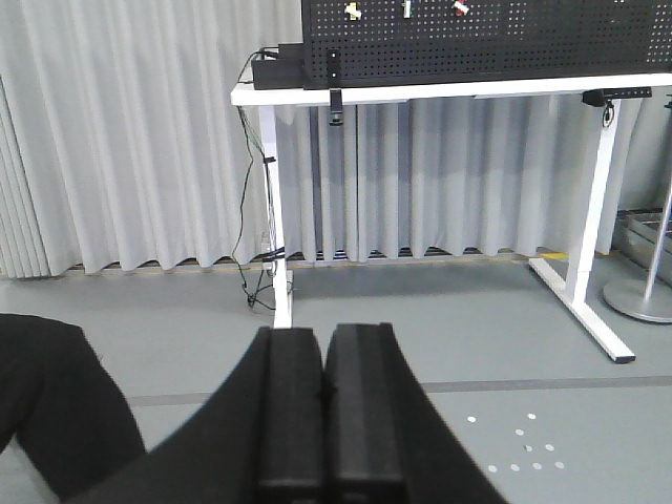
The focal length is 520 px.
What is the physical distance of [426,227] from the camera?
221.3 centimetres

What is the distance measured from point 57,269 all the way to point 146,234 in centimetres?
38.7

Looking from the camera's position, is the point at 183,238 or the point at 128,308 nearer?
the point at 128,308

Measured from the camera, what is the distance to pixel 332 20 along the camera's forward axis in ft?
4.043

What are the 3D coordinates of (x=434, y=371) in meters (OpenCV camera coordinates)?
(0.334, 0.430, 1.572)

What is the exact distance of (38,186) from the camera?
6.763 feet

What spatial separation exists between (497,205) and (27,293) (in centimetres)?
195.7

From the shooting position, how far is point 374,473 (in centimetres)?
7.3

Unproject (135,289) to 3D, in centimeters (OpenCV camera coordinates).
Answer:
(-76.3, 24.4, 211.2)

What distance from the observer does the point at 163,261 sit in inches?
87.55

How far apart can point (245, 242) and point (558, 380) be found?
130.6 cm

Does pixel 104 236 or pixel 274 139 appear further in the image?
pixel 104 236

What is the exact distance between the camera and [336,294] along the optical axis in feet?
6.641

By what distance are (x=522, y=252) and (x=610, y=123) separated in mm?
796

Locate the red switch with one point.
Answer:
(460, 7)

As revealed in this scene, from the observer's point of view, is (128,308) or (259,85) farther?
(128,308)

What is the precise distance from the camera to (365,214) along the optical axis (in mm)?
2154

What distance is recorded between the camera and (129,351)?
1.717 meters
